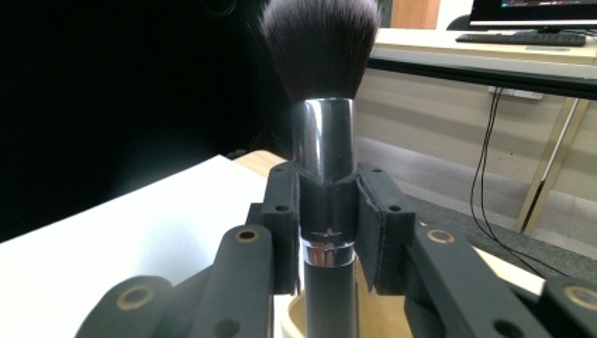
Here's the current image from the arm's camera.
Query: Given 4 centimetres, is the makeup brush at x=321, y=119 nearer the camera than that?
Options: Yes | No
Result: No
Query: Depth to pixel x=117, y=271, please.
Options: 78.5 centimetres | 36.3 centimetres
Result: 36.3 centimetres
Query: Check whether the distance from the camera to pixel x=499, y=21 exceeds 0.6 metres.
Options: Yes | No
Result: Yes
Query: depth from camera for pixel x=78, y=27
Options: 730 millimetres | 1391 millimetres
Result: 730 millimetres
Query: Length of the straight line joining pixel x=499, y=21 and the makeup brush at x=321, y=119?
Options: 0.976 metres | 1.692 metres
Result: 1.692 metres
